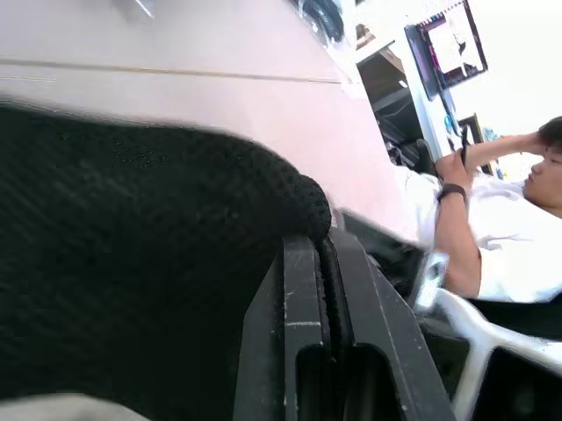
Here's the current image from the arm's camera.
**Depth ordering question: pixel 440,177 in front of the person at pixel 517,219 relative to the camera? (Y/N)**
N

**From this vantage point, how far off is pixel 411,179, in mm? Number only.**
933

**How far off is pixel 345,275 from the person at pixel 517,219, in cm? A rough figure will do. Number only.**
96

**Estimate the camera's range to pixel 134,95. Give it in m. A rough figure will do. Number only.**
0.22

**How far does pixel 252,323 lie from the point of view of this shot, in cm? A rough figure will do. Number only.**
6

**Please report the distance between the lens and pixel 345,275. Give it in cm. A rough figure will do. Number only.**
7

